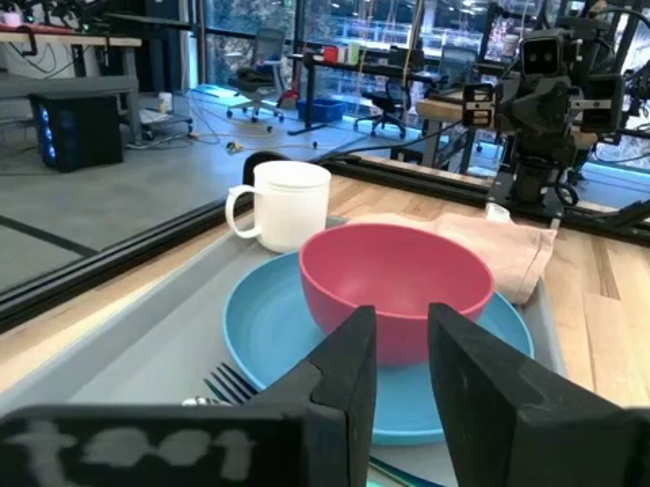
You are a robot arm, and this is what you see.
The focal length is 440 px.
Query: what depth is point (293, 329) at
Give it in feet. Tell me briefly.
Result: Looks like 1.3 feet.
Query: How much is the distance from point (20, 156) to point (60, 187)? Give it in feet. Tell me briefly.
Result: The distance is about 2.7 feet.
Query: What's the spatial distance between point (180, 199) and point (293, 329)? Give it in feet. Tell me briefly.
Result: I get 9.1 feet.
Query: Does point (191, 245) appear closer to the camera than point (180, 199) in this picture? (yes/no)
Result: yes
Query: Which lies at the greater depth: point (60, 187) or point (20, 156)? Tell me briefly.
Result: Point (20, 156) is deeper.
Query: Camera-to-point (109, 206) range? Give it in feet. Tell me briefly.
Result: Its depth is about 9.2 feet.
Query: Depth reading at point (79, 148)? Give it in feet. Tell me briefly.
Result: That's 10.8 feet.
